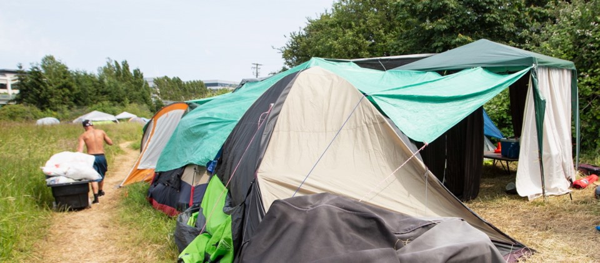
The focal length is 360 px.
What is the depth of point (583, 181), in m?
5.109
